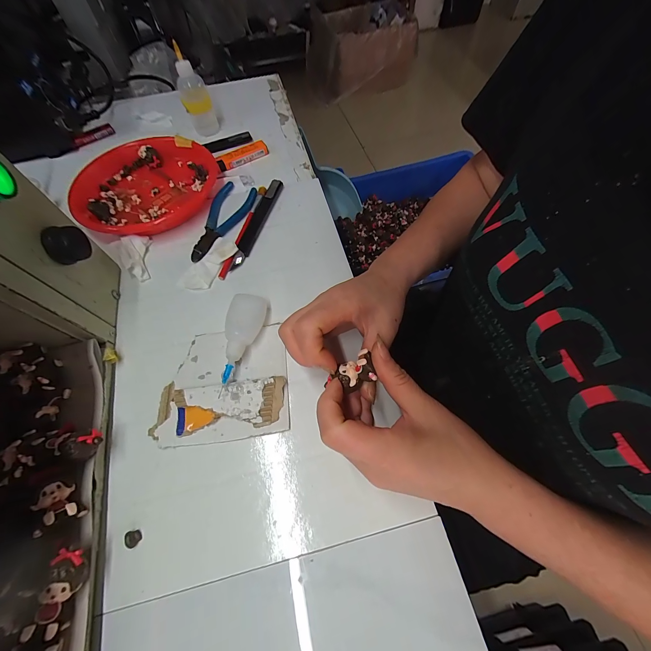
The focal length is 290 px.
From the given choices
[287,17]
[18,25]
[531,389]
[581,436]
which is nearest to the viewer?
[581,436]

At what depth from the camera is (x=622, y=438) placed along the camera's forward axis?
0.492 ft

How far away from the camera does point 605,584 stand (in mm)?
178

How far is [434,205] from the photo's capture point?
1.085 feet

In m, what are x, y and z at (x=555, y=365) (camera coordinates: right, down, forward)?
(0.142, 0.025, 0.180)

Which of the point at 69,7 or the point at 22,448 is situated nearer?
the point at 22,448

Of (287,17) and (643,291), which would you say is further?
(287,17)

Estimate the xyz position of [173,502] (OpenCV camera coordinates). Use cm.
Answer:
(-12.2, 14.2, 23.3)

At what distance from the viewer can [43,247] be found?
0.232 metres

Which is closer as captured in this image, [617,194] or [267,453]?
[617,194]

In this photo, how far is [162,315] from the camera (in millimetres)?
311

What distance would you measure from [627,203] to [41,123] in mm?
629

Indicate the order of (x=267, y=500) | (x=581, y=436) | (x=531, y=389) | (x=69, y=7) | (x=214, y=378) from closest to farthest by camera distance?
1. (x=581, y=436)
2. (x=531, y=389)
3. (x=267, y=500)
4. (x=214, y=378)
5. (x=69, y=7)

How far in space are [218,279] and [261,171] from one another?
18.9 cm

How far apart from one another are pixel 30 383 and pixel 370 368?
27.8 centimetres

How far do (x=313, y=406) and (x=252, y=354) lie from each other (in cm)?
7.7

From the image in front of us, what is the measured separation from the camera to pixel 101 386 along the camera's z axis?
0.261 meters

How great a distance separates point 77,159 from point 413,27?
192.6 cm

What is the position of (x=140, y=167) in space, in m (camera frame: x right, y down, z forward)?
(-0.256, -0.219, 0.403)

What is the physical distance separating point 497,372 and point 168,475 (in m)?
0.282

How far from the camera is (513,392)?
0.221 metres

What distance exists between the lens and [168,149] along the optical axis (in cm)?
40.8

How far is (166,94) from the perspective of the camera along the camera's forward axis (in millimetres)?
500
